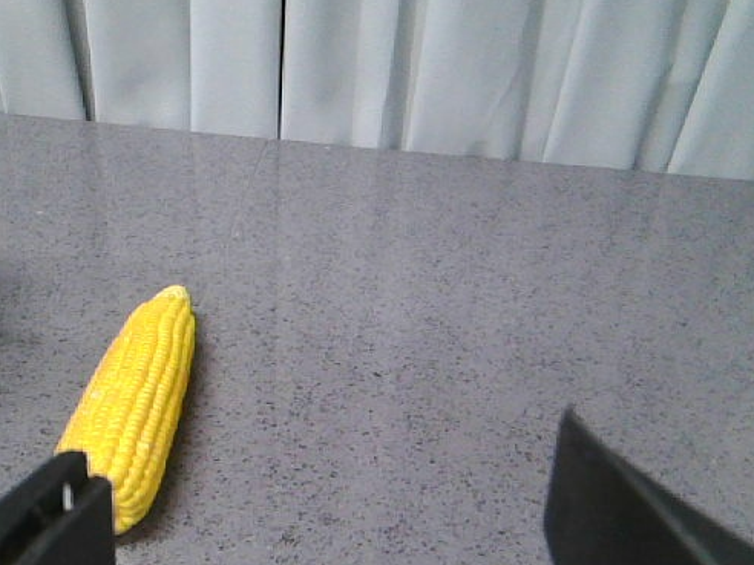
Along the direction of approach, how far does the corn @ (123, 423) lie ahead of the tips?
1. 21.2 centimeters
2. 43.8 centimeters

1.

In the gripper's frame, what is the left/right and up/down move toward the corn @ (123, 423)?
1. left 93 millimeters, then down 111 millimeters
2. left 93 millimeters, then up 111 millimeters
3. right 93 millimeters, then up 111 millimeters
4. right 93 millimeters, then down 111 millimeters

1.

